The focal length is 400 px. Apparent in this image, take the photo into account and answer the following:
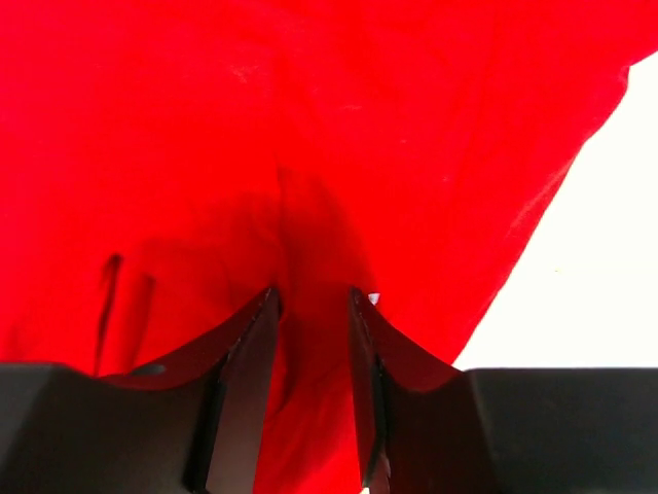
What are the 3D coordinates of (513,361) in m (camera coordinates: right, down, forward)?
(0.084, 0.050, 0.183)

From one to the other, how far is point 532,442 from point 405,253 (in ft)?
0.415

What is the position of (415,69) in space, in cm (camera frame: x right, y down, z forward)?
(3.1, -6.6, 14.4)

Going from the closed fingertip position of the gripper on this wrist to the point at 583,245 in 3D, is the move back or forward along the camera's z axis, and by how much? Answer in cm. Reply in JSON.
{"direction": "forward", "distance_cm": 2.7}

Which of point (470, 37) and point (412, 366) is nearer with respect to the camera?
point (412, 366)

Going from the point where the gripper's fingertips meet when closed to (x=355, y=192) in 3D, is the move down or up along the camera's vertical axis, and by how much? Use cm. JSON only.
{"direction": "up", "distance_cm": 3.8}

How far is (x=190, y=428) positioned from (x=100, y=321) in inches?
4.01

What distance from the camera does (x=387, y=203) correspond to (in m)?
0.149

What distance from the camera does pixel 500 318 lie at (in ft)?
0.585

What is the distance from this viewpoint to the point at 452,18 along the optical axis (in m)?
0.144

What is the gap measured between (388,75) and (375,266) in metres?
0.069

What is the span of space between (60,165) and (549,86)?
176 millimetres

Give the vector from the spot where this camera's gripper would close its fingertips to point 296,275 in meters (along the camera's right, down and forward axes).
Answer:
(-0.006, -0.008, 0.000)

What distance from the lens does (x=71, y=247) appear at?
0.135m

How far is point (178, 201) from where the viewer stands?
137 mm

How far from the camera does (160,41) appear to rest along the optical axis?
12.6 cm

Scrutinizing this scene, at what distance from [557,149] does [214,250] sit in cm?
13.5

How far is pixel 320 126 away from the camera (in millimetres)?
140

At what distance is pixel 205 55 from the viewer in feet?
0.425

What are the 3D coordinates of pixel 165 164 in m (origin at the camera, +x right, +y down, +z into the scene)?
(-0.055, -0.030, 0.134)

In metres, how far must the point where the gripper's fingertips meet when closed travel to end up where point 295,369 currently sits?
0.030

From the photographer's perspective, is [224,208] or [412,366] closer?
[412,366]

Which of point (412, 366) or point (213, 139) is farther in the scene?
point (213, 139)

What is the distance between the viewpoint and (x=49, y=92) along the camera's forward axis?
0.123 meters

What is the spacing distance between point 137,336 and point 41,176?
0.202ft
